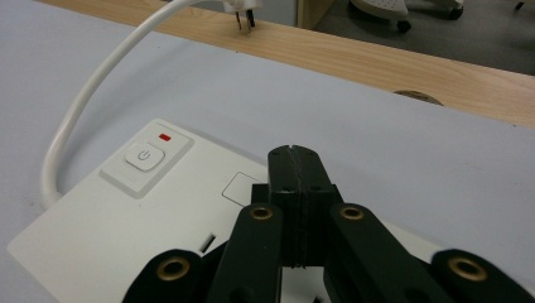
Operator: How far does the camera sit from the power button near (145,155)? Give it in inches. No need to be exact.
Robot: 5 in
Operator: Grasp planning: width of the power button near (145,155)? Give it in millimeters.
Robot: 12 mm
